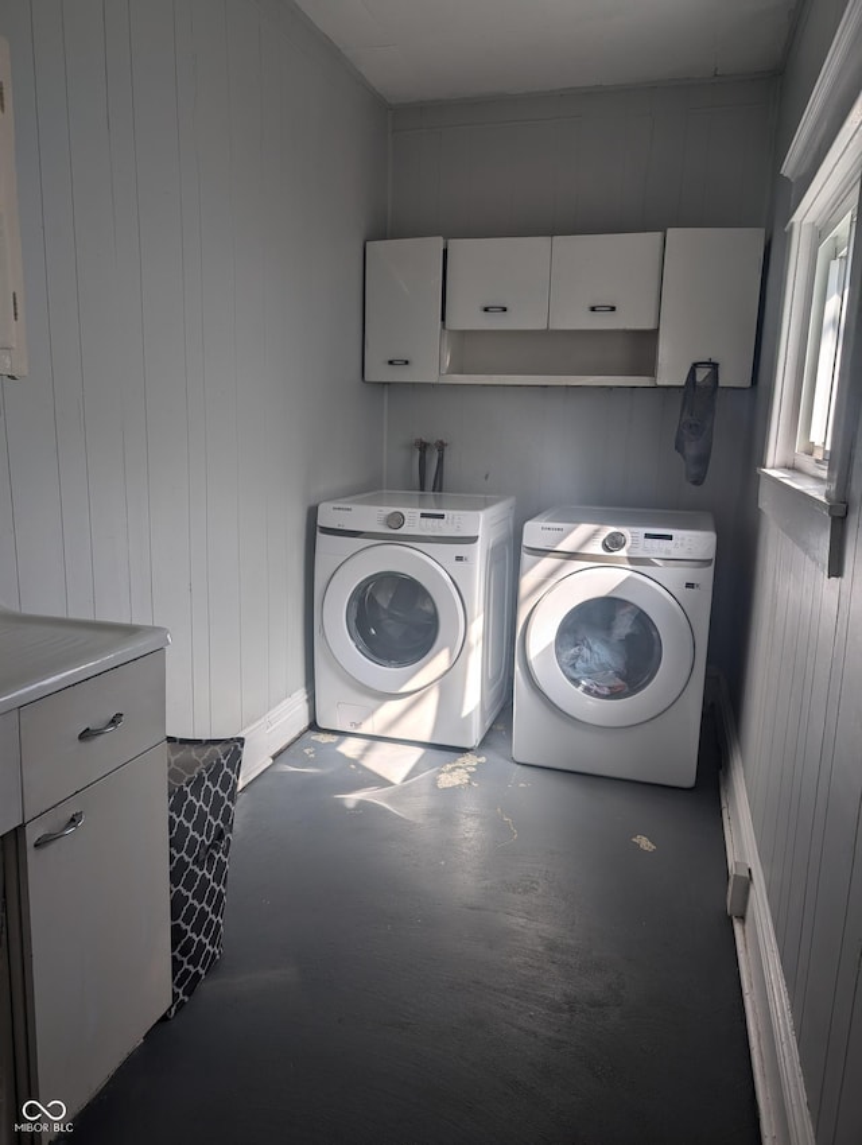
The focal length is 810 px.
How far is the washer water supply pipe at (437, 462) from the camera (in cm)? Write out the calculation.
Edges: (437, 440), (433, 493)
Real span ~ 24.8 cm
Apparent span = sqrt((437 - 433)**2 + (493 - 440)**2) = 53 px
Depth = focal length * real span / apparent span = 810 * 24.8 / 53 = 379.0 cm
